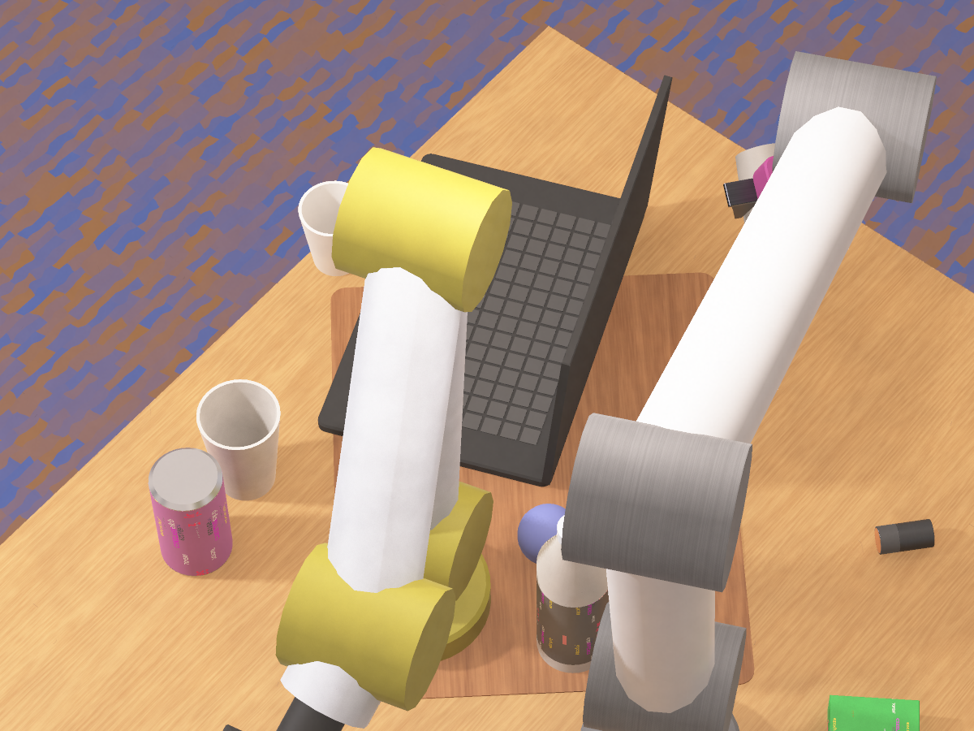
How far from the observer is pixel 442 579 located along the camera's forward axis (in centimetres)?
282.5

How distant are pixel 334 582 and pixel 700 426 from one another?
1.181 ft

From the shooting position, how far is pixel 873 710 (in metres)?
2.886

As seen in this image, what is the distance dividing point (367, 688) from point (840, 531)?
61.9 cm

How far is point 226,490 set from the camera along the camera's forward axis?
119.85 inches

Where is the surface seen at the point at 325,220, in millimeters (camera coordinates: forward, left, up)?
(3188, 156, 140)

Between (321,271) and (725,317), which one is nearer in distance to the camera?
(725,317)

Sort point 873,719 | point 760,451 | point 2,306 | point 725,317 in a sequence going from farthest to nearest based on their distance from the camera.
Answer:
1. point 2,306
2. point 760,451
3. point 873,719
4. point 725,317

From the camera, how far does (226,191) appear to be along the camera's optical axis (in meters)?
4.177

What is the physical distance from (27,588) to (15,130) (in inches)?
53.13

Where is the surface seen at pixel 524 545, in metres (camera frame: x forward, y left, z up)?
(2.972, -0.034, -0.162)

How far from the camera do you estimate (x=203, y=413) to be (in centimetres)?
298.8

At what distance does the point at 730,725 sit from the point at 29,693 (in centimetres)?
62.3

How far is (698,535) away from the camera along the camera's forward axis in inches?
91.00

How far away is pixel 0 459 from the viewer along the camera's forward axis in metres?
3.957

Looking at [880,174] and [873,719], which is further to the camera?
[873,719]

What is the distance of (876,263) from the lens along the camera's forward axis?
10.459 ft

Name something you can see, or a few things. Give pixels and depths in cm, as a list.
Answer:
- bottle (567, 607): 284.4 cm
- can (191, 511): 290.6 cm
